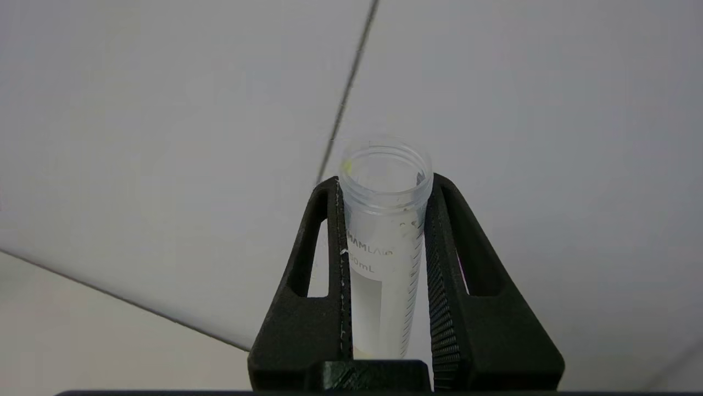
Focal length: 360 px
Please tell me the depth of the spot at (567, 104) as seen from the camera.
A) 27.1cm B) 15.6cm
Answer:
A) 27.1cm
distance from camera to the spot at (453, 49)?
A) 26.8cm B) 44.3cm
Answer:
A) 26.8cm
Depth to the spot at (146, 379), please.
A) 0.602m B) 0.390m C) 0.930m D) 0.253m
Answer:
B) 0.390m
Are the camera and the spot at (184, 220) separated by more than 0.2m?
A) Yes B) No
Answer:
A) Yes
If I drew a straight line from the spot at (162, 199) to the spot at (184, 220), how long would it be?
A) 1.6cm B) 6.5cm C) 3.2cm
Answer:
C) 3.2cm
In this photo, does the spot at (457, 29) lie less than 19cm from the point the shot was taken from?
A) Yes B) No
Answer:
B) No
